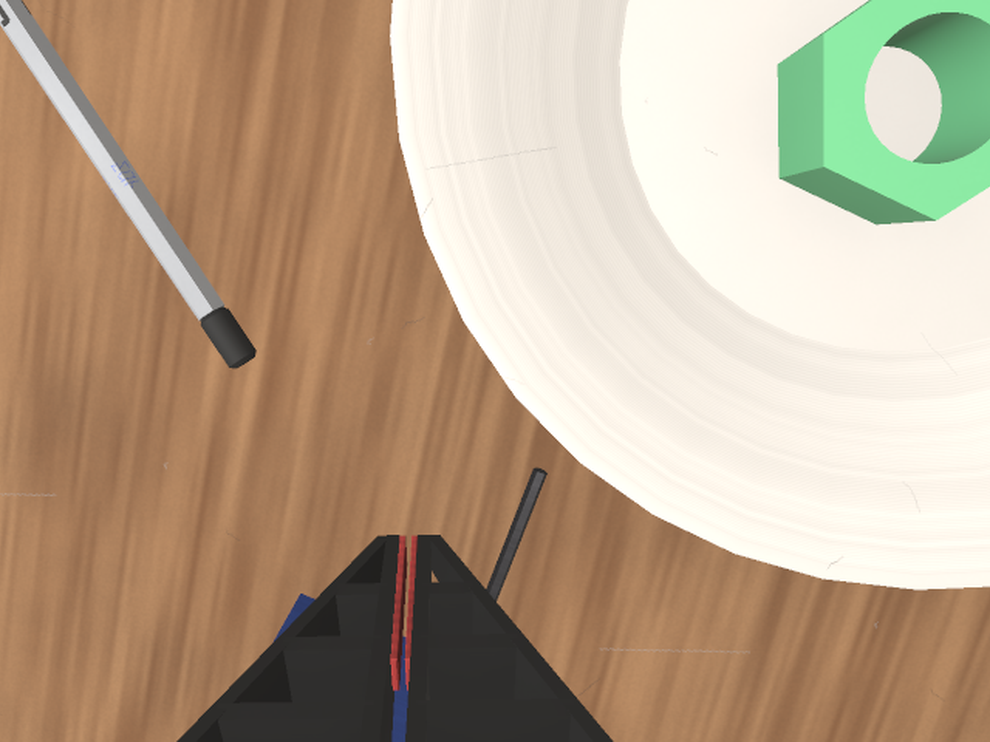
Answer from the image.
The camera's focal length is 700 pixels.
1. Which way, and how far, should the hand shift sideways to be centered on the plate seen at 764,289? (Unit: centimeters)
7 cm to the right to line up with the plate seen at 764,289.
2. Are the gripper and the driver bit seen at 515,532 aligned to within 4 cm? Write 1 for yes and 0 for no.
1
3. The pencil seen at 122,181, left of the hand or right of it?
Left, I think.
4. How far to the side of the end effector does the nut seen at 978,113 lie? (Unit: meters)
My estimate is 0.10 m to the right.
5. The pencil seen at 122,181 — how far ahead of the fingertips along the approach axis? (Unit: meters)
That'd be 0.05 m.
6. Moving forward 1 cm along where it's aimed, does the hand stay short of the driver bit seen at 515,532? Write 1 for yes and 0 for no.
1
